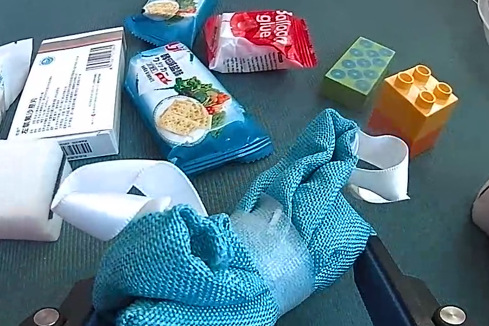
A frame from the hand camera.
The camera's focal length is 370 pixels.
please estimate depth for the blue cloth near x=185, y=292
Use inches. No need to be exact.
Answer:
It's roughly 3 inches from the lens.
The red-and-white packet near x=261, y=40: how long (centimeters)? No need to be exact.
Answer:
Around 7 centimeters, longest side.
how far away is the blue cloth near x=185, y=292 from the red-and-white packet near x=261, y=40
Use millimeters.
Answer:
My estimate is 173 millimeters.
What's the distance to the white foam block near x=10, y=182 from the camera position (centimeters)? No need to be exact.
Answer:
Around 14 centimeters.
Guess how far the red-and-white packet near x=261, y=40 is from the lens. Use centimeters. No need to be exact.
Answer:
The red-and-white packet near x=261, y=40 sits about 22 centimeters away.
